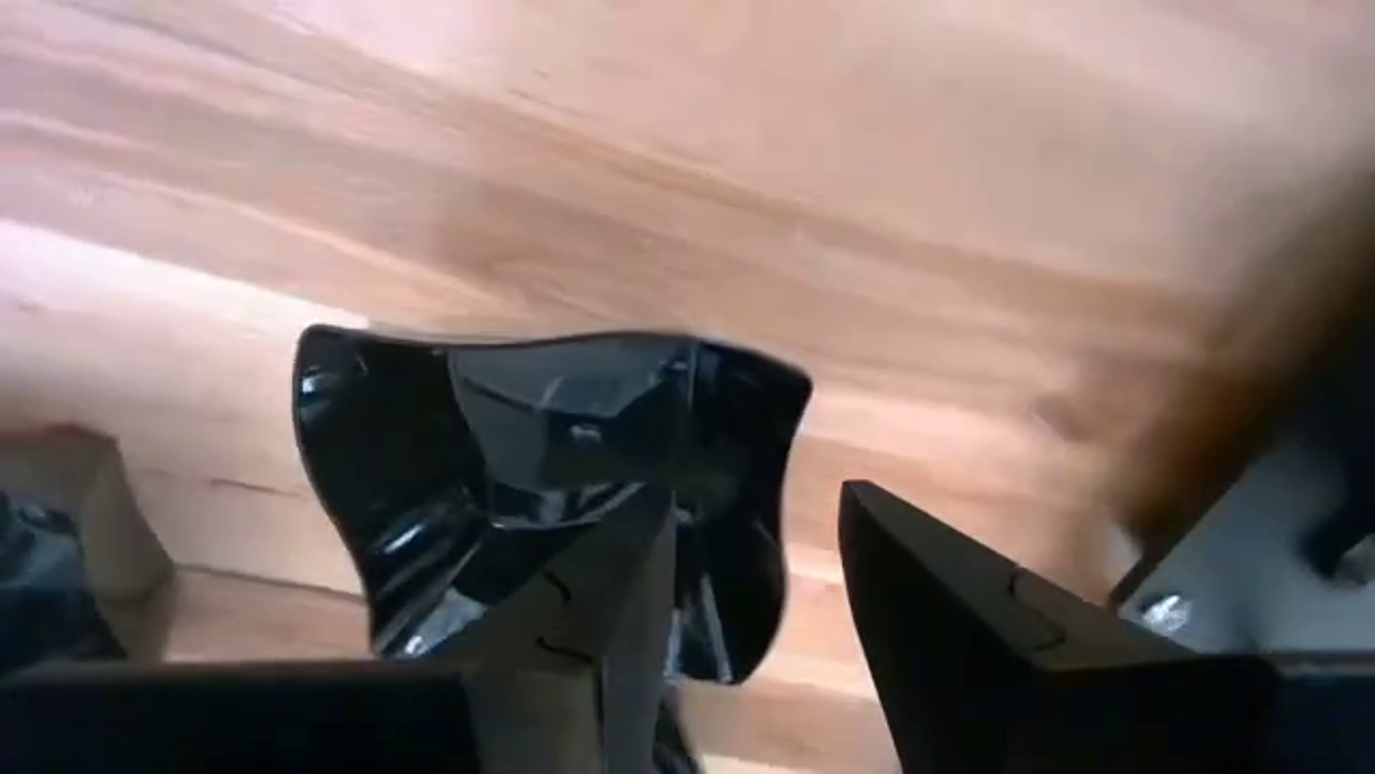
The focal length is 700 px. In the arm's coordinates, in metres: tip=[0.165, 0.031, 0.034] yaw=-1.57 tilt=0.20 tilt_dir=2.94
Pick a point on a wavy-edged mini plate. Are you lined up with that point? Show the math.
Wavy-edged mini plate: pixel (540, 484)
Spot straight below the gripper: (761, 349)
Offset right in the picture ≈ -0.052 m
Offset up in the picture ≈ -0.035 m
Picture right, in the arm's axes = (cos(yaw), sin(yaw)) = (cos(-1.57), sin(-1.57)) = (0.001, -1.000)
Picture up, in the arm's axes = (-sin(yaw), cos(yaw)) = (1.000, 0.001)
Move = offset right × picture right + offset up × picture up = -0.052 × (0.001, -1.000) + (-0.035) × (1.000, 0.001) = (-0.035, 0.052) m
New position = tip + move = (0.165, 0.031) + (-0.035, 0.052) = (0.130, 0.083) m
Distance to move = √((-0.035)² + 0.052²) = 0.063 m
Lined up (within 0.02 m)? 0.063 ≥ 0.02, so no
